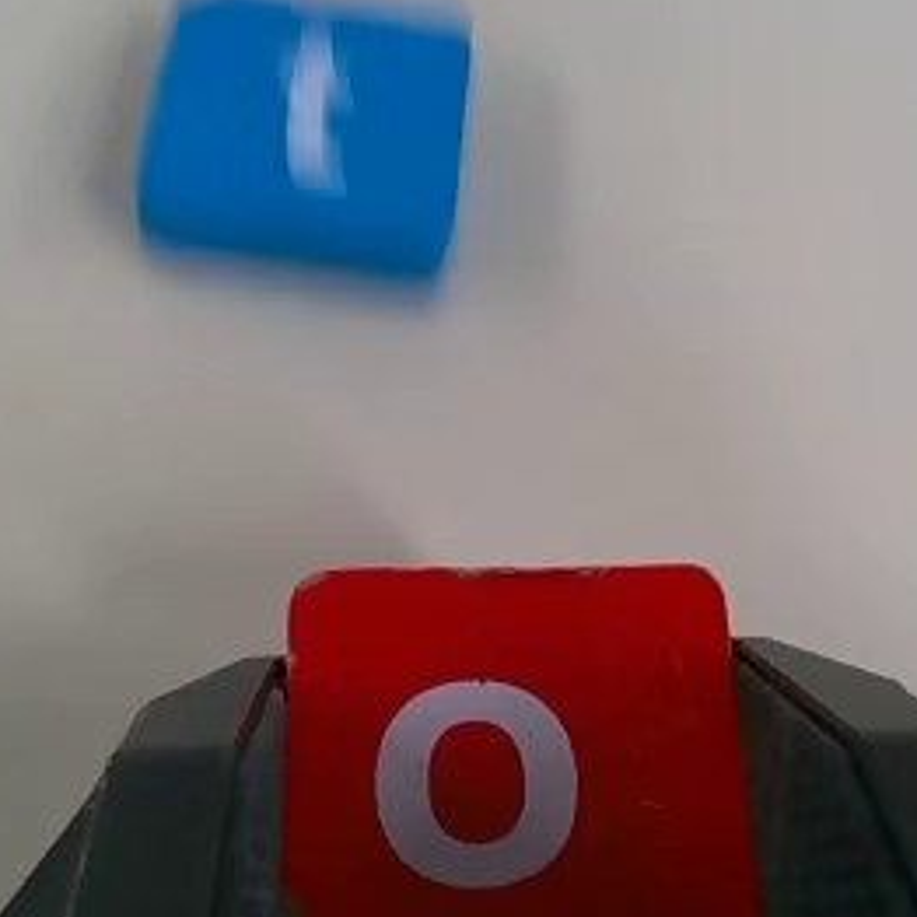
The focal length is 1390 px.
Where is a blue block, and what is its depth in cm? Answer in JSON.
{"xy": [306, 127], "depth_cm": 14.3}
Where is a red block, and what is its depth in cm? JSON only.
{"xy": [516, 764], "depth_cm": 9.6}
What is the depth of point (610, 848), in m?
0.094
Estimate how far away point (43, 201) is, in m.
0.151
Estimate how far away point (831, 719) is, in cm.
8.2
